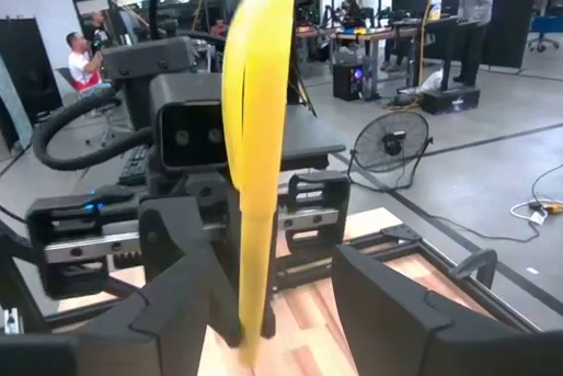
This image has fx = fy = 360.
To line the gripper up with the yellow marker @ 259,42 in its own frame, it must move 6.1 centimetres up.
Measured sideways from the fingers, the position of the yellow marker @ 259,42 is 0.6 centimetres to the left.
